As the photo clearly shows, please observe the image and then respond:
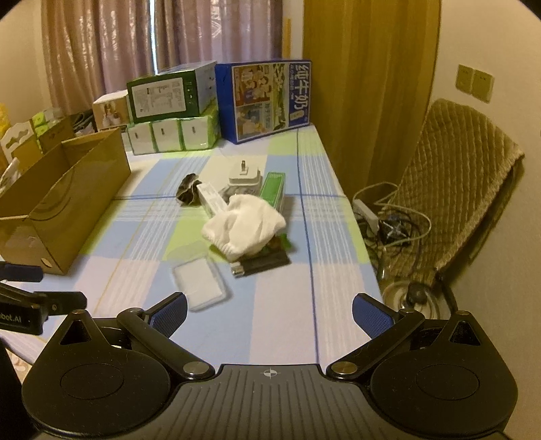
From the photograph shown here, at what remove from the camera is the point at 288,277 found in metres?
0.344

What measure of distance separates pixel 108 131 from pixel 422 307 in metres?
0.793

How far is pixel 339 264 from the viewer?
14.20 inches

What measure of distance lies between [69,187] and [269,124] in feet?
1.814

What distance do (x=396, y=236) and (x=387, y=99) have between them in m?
0.509

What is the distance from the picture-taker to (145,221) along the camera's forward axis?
0.439 meters

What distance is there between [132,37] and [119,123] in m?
1.157

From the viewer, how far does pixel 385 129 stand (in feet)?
2.751

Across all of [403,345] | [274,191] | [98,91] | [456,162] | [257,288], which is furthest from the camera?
[98,91]

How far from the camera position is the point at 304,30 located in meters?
0.604

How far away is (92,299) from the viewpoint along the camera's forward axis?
30.4 cm

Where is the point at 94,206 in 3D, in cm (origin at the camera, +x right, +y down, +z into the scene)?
(-35.2, -5.6, 41.9)

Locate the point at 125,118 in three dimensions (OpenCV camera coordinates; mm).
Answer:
(-424, -342, 605)

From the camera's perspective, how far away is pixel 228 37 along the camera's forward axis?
3.922ft

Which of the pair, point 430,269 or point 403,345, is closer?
point 403,345

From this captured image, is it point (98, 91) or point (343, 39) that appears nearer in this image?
point (343, 39)

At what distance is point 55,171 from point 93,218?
0.257 m

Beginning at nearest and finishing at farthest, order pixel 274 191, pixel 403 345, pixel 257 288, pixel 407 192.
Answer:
1. pixel 403 345
2. pixel 257 288
3. pixel 274 191
4. pixel 407 192

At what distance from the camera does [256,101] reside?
62.0 centimetres

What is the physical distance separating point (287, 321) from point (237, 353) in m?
0.072

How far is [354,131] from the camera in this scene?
846mm

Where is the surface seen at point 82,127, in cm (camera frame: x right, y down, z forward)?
(-124.7, -71.4, 124.0)

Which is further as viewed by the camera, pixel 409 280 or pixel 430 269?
pixel 430 269
